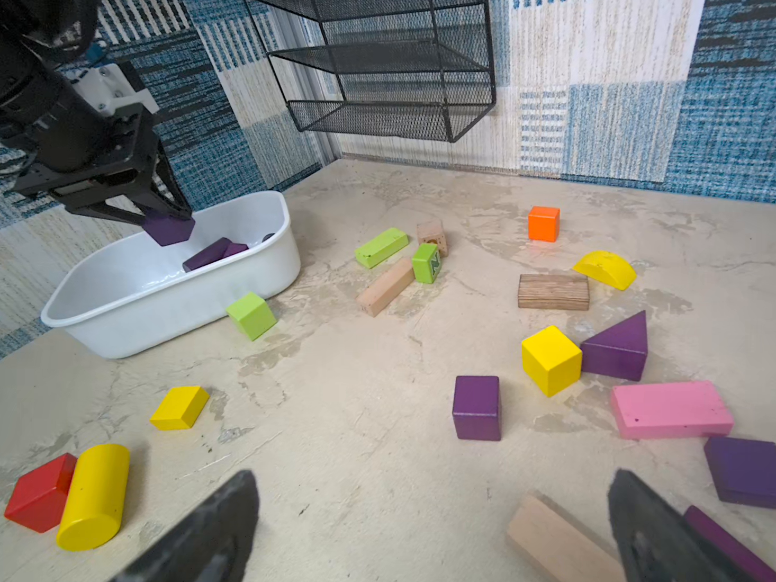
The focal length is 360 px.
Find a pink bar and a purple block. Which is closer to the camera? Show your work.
Pink bar: at (671, 410), depth: about 22.1 cm
Purple block: at (752, 480), depth: about 18.7 cm
Compare the depths: 18.7 < 22.1
Closer to the camera: purple block
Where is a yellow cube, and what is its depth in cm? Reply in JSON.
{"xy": [551, 357], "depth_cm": 24.8}
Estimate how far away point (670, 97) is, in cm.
41.4
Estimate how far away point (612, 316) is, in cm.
30.3
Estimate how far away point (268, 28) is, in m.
0.640
